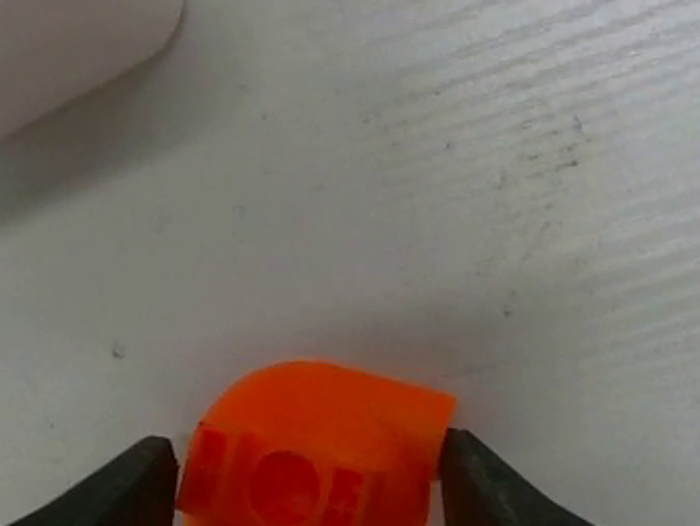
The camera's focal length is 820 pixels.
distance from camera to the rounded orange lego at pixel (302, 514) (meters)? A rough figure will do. ~0.13 m.
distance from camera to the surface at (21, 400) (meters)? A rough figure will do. ~0.17 m.
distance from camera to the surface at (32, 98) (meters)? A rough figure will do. ~0.15 m.
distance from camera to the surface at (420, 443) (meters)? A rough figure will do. ~0.14 m.
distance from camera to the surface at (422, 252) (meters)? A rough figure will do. ~0.15 m.
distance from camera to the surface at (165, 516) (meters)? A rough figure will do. ~0.14 m.
